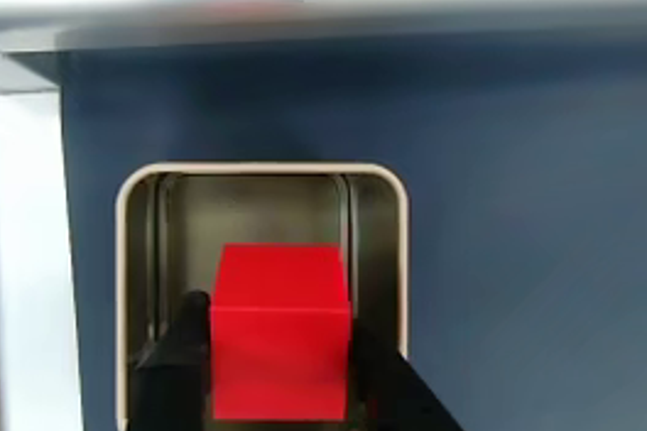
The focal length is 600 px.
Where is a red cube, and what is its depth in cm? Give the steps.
Pixel: (283, 390)
Edge pixels: (211, 333), (349, 333)
Apparent span = 349 − 211 = 138 px
True span ≈ 3.3 cm
Distance = focal length × true span ÷ apparent span = 600 × 3.3 ÷ 138 = 14.3 cm
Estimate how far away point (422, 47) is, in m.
0.25
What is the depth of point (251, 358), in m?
0.15
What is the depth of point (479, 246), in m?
0.26
